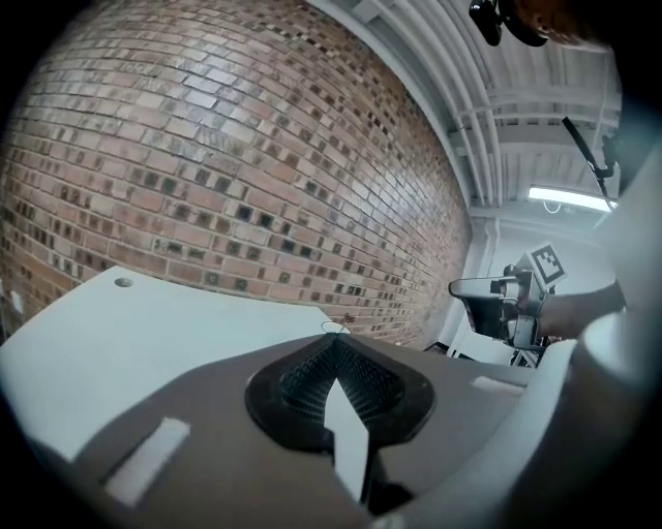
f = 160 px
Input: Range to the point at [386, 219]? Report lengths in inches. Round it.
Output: 34 inches
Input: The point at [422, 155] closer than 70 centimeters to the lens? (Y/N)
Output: N
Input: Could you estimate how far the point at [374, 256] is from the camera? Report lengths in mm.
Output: 867 millimeters
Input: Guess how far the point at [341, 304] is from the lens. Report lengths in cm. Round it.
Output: 81 centimeters
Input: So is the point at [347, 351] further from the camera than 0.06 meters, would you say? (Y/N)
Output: Y
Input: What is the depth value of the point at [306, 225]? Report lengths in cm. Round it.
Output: 60 centimeters
